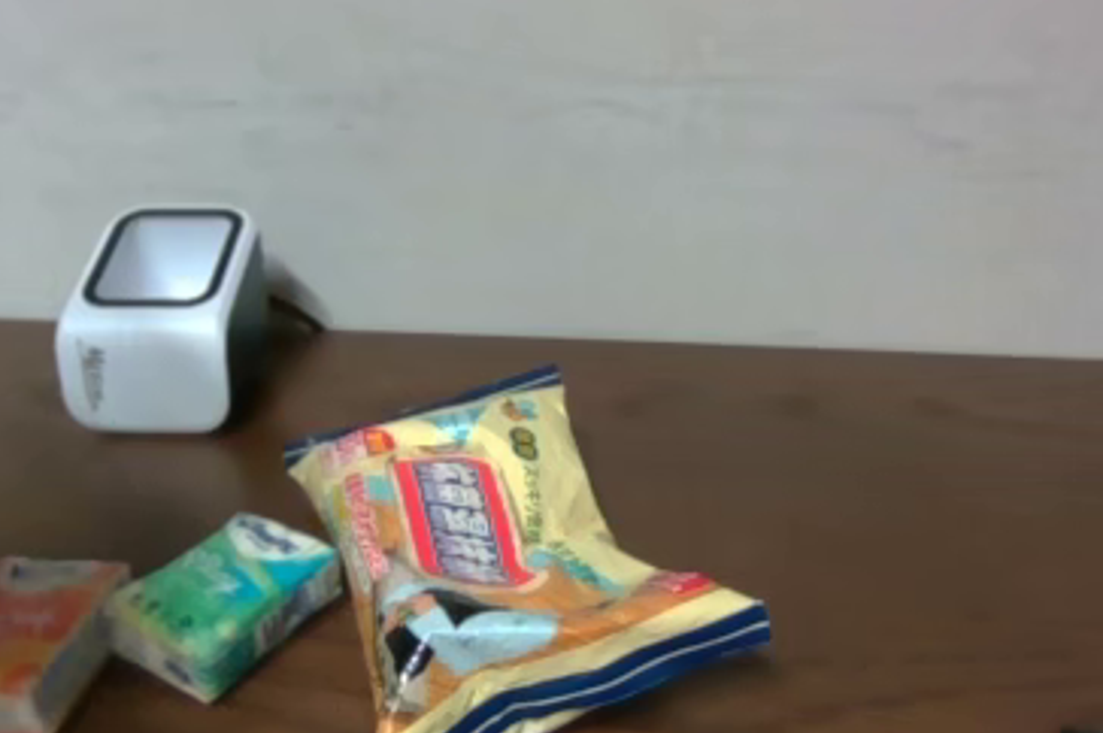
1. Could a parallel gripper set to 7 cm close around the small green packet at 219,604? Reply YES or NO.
YES
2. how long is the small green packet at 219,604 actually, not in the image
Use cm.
Somewhere around 7.1 cm.
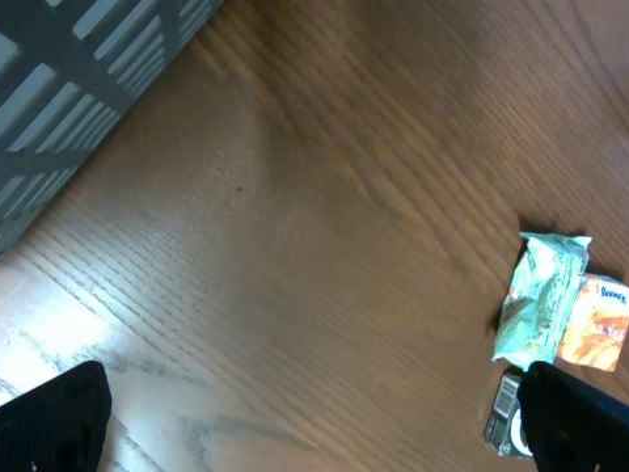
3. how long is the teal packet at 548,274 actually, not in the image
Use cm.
Somewhere around 10.9 cm.
